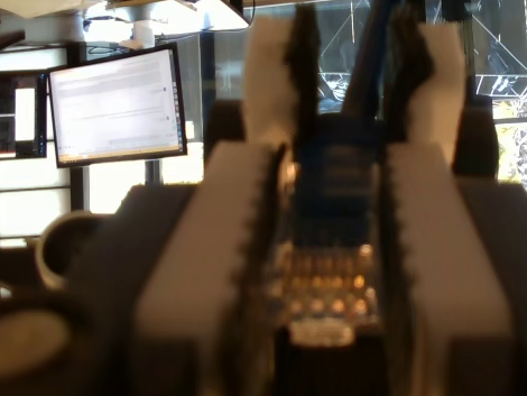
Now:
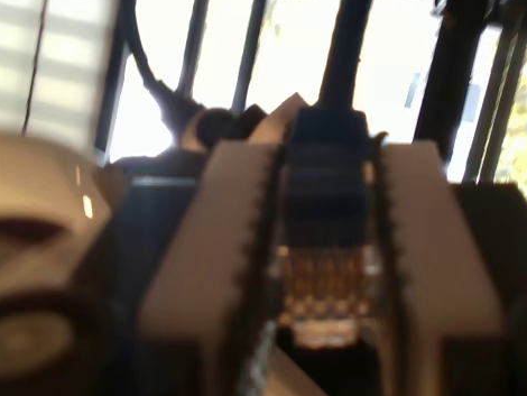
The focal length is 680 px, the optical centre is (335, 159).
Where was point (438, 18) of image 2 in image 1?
hidden
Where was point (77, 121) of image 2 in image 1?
hidden
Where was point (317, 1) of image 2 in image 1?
hidden
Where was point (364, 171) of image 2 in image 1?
moved
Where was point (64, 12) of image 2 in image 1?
[17, 225]
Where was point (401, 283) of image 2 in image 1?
on the gripper
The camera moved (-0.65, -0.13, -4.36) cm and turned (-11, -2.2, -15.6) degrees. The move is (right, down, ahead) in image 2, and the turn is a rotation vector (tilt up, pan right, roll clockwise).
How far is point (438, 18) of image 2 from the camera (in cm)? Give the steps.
In image 1: hidden, so can't triangulate
Depth ≈ 223.6 cm
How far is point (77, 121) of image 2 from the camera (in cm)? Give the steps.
In image 1: hidden, so can't triangulate
Depth ≈ 244.0 cm
